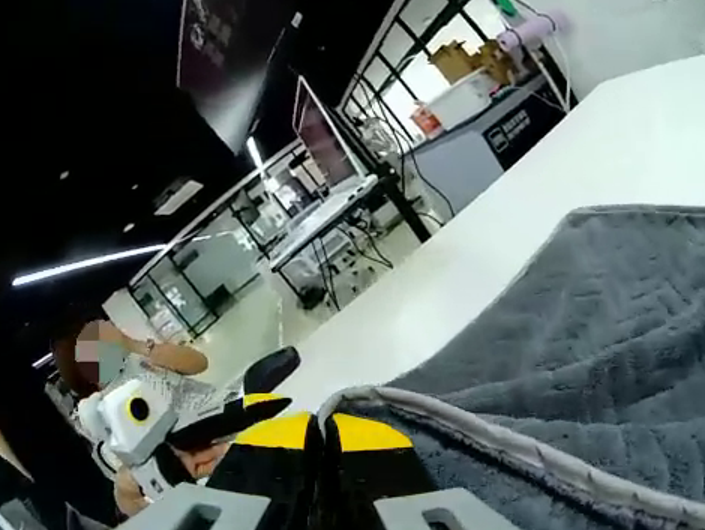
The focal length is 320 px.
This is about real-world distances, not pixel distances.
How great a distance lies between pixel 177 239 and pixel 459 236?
5.410 meters

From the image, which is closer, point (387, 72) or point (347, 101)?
point (387, 72)

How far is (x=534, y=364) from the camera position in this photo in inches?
6.27

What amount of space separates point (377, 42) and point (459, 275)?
16.806 ft

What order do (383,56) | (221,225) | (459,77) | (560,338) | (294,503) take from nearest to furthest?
(294,503) → (560,338) → (459,77) → (383,56) → (221,225)

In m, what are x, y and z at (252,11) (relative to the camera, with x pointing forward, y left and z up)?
(0.411, 0.167, 0.462)

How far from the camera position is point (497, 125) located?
1.766 meters

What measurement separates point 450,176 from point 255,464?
95.33 inches

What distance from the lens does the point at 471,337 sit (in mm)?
221

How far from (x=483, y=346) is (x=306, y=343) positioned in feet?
1.057

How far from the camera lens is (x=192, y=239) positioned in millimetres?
4893

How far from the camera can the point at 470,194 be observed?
2214 millimetres

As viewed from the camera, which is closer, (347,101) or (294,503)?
(294,503)

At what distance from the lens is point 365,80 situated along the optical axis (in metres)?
4.913

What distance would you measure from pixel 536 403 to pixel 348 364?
22.7cm

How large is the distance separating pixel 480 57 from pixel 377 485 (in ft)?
9.608

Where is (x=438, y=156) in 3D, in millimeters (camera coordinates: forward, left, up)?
(2186, -652, 796)

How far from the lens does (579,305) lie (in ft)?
0.544

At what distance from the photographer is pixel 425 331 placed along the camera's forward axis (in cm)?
30.0

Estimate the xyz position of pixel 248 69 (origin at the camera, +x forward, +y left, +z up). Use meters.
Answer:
(0.549, 0.212, 0.417)

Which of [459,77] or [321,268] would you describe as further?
[321,268]

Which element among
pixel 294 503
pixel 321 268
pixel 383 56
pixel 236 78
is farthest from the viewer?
pixel 383 56

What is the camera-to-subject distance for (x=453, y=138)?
195.8 centimetres
